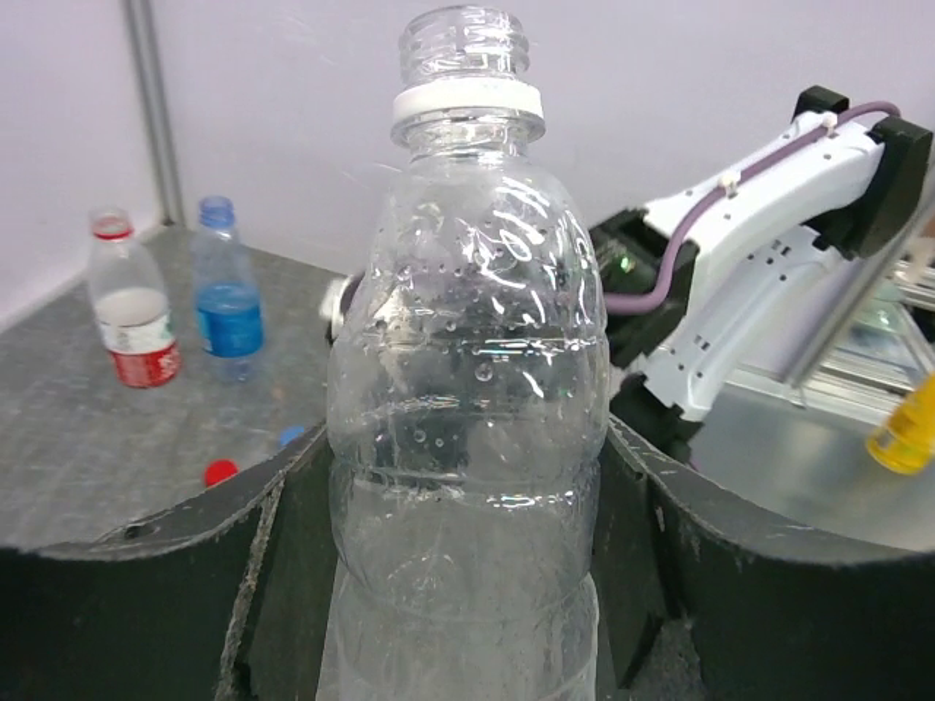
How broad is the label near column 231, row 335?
about 2.4 in
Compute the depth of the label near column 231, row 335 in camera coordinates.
about 24.4 in
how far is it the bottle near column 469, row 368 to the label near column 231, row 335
about 23.2 in
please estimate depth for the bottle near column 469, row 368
about 3.8 in
